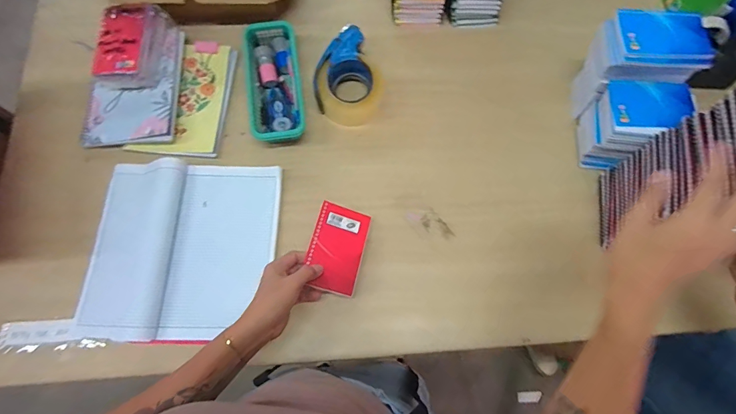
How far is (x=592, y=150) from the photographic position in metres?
0.634

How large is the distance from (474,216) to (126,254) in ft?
1.819

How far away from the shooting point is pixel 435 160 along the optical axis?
667mm

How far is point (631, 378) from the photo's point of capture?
1.112 ft

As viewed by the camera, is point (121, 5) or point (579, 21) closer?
point (121, 5)

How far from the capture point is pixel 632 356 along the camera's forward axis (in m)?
0.338

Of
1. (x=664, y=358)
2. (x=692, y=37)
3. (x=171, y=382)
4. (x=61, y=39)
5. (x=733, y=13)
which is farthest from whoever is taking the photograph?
(x=664, y=358)

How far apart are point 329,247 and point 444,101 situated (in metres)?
0.354

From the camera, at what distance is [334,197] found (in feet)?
2.175

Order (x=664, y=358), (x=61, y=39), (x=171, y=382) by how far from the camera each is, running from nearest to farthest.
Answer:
(x=171, y=382) < (x=61, y=39) < (x=664, y=358)

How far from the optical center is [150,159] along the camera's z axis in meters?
0.672

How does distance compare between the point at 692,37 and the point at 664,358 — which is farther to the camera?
the point at 664,358

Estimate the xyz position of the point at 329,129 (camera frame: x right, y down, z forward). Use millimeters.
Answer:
(-67, -138, 692)

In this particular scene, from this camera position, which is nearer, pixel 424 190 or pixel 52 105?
pixel 424 190

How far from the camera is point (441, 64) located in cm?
75.8

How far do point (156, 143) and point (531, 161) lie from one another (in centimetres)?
64.7

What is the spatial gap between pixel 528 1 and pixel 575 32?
12.0 cm

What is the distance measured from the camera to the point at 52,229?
0.665 meters

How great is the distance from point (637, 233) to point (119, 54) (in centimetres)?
77.0

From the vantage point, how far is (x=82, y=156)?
690 mm

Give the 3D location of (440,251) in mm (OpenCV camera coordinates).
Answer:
(119, 72, 626)

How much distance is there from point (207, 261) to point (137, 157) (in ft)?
0.746

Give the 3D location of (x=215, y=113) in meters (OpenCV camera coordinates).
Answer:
(-0.270, -0.166, 0.702)
